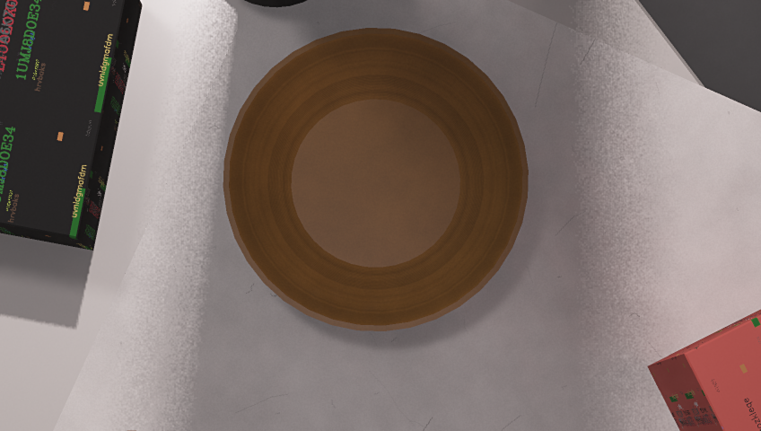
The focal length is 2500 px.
Q1. how far is it the spot at pixel (602, 48) to the plate at (375, 180)
No need to be exact. Don't use digits.
A1. fourteen centimetres

Q2. Find the depth of the plate at (375, 180). No need to be exact. Don't use digits.
A2. one hundred thirty-one centimetres

Q3. How far is the spot at pixel (370, 143) from me, looking through this camera? No need to be exact. Don't use digits.
A3. one hundred thirty-one centimetres

Q4. The spot at pixel (602, 48) — depth? No need to be exact. Don't use digits.
A4. one hundred thirty-two centimetres

Q5. How far away does the spot at pixel (722, 333) sit from the point where this was shot? No need to be exact. Don't use digits.
A5. one hundred sixteen centimetres

Q6. Find the distance between the spot at pixel (305, 30) and the camera. No need to be exact. Don't use digits.
A6. one hundred thirty-two centimetres

Q7. What is the distance between the spot at pixel (75, 85) and the spot at pixel (664, 380), measured point to point? No need to be exact. Don't use digits.
A7. thirty-three centimetres

